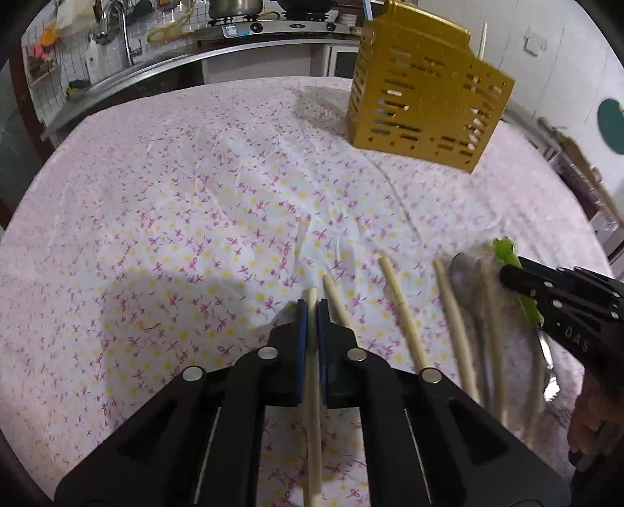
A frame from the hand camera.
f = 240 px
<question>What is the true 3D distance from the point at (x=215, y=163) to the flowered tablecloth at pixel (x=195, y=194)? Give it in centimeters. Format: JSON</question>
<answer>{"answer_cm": 3.9}</answer>
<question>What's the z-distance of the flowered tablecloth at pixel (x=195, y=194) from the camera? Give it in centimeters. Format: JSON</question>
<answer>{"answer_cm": 16.0}</answer>
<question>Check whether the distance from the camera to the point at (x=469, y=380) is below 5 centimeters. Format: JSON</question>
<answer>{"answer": false}</answer>
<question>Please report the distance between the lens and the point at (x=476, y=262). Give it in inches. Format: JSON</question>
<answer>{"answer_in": 6.0}</answer>
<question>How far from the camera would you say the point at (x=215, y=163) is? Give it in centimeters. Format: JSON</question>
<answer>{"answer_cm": 18.1}</answer>
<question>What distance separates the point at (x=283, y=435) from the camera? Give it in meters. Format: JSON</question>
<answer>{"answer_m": 0.088}</answer>
